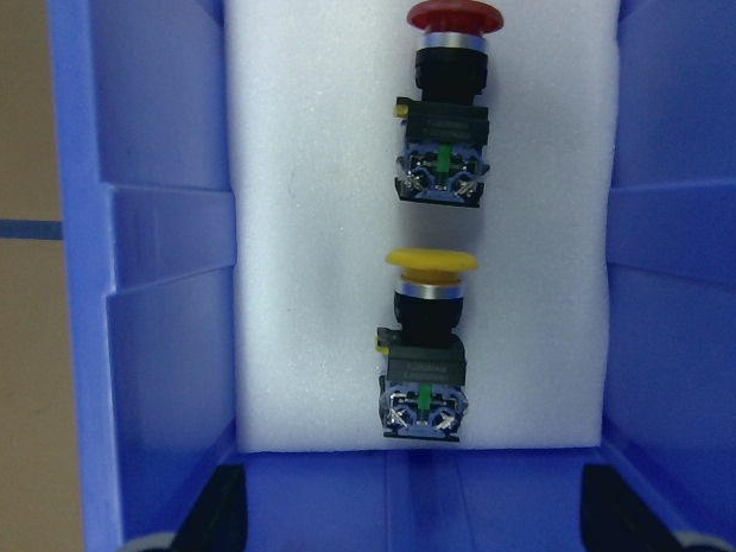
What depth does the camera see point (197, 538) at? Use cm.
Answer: Maybe 11.1 cm.
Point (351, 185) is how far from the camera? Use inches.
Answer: It's roughly 9.7 in from the lens.
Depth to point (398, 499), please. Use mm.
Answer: The depth is 223 mm.
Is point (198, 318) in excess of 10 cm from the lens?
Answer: Yes
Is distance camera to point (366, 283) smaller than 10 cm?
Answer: No
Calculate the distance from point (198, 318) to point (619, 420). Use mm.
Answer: approx 180 mm
